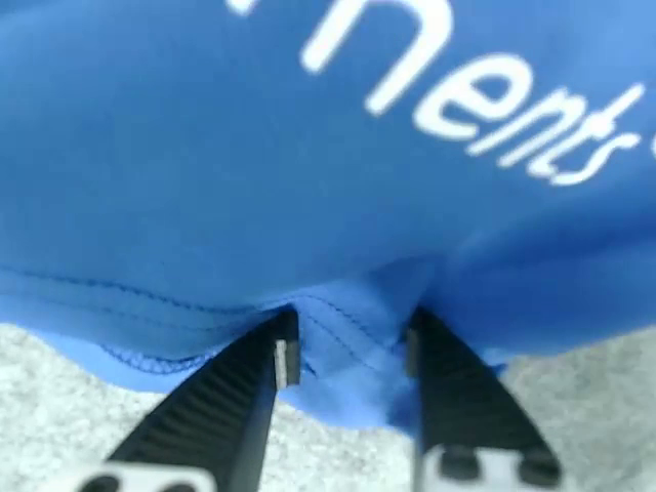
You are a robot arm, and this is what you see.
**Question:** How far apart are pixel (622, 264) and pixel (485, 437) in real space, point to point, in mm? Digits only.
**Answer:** 62

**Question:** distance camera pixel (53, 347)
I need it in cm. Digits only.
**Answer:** 11.6

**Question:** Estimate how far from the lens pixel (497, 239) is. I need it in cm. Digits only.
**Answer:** 11.4

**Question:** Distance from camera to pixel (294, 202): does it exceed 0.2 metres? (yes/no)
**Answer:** No

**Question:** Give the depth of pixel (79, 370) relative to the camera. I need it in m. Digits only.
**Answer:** 0.121

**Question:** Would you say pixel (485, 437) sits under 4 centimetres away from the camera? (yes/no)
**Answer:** No

